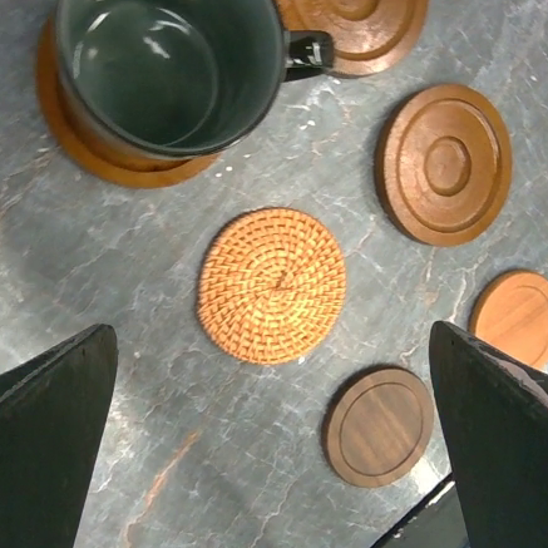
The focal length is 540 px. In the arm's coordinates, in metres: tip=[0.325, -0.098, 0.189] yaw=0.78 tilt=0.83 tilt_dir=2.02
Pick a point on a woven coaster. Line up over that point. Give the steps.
Woven coaster: at (271, 285)
Going straight down, the gripper lands at: (168, 267)
Gap right in the picture ≈ 0.062 m
Gap up in the picture ≈ -0.014 m
Picture right, in the arm's axes = (cos(yaw), sin(yaw)) = (cos(0.78), sin(0.78)) = (0.711, 0.703)
Picture up, in the arm's axes = (-sin(yaw), cos(yaw)) = (-0.703, 0.711)
Move = gap right × picture right + gap up × picture up = 0.062 × (0.711, 0.703) + (-0.014) × (-0.703, 0.711) = (0.054, 0.034) m
Target = tip + move = (0.325, -0.098) + (0.054, 0.034) = (0.379, -0.064) m
Length of the move = √(0.054² + 0.034²) = 0.064 m
Lined up before the move (within 0.02 m)? 0.064 ≥ 0.02, so no
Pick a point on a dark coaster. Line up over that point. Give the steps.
Dark coaster: at (379, 426)
Going straight down, the gripper lands at: (168, 267)
Gap right in the picture ≈ 0.146 m
Gap up in the picture ≈ -0.120 m
Picture right, in the arm's axes = (cos(yaw), sin(yaw)) = (cos(0.78), sin(0.78)) = (0.711, 0.703)
Picture up, in the arm's axes = (-sin(yaw), cos(yaw)) = (-0.703, 0.711)
Move = gap right × picture right + gap up × picture up = 0.146 × (0.711, 0.703) + (-0.120) × (-0.703, 0.711) = (0.188, 0.017) m
Target = tip + move = (0.325, -0.098) + (0.188, 0.017) = (0.513, -0.081) m
Length of the move = √(0.188² + 0.017²) = 0.189 m
Lined up before the move (within 0.02 m)? 0.189 ≥ 0.02, so no
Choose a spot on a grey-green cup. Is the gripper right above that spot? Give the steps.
Grey-green cup: at (167, 58)
Going straight down, the gripper lands at: (168, 267)
Gap right in the picture ≈ 0.000 m
Gap up in the picture ≈ 0.114 m
Picture right, in the arm's axes = (cos(yaw), sin(yaw)) = (cos(0.78), sin(0.78)) = (0.711, 0.703)
Picture up, in the arm's axes = (-sin(yaw), cos(yaw)) = (-0.703, 0.711)
Move = gap right × picture right + gap up × picture up = 0.000 × (0.711, 0.703) + 0.114 × (-0.703, 0.711) = (-0.080, 0.081) m
Target = tip + move = (0.325, -0.098) + (-0.080, 0.081) = (0.245, -0.017) m
Length of the move = √((-0.080)² + 0.081²) = 0.114 m
Lined up (within 0.02 m)? 0.114 ≥ 0.02, so no
